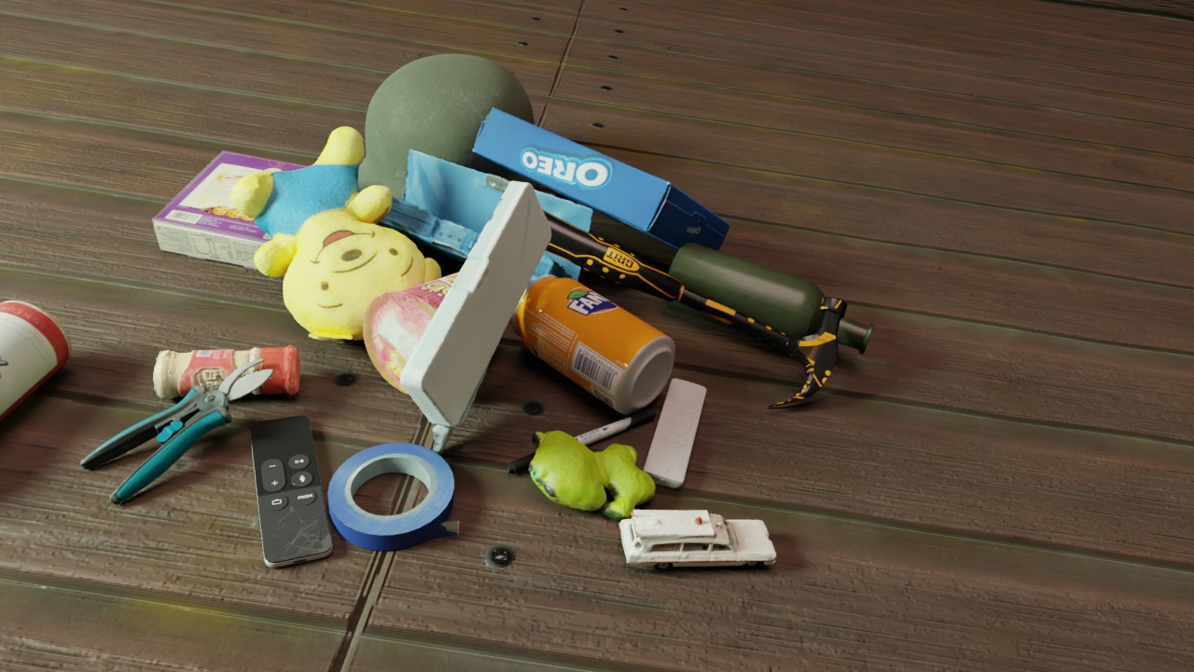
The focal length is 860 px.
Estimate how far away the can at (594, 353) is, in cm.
77.2
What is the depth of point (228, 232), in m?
0.89
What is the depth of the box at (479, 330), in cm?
67.7
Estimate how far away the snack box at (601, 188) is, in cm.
95.3
